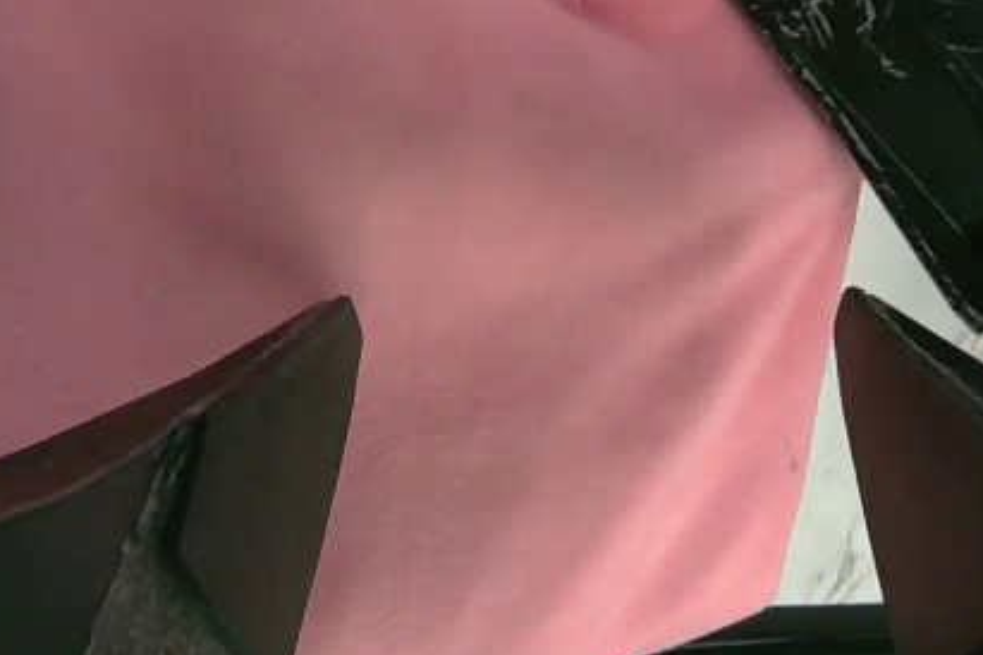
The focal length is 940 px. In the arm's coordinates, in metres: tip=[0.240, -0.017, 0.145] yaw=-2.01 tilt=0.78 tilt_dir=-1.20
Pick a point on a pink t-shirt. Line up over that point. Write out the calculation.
Pink t-shirt: pixel (235, 17)
Spot straight below the gripper: (529, 264)
Offset right in the picture ≈ -0.041 m
Offset up in the picture ≈ 0.046 m
Picture right, in the arm's axes = (cos(yaw), sin(yaw)) = (cos(-2.01), sin(-2.01)) = (-0.425, -0.905)
Picture up, in the arm's axes = (-sin(yaw), cos(yaw)) = (0.905, -0.425)
Move = offset right * picture right + offset up * picture up = -0.041 * (-0.425, -0.905) + 0.046 * (0.905, -0.425) = (0.059, 0.018) m
Goal = tip + move = (0.240, -0.017) + (0.059, 0.018) = (0.299, 0.001) m
Distance to move = sqrt(0.059^2 + 0.018^2) = 0.062 m
Lined up to begin with (within 0.02 m)? 0.062 >= 0.02, so no
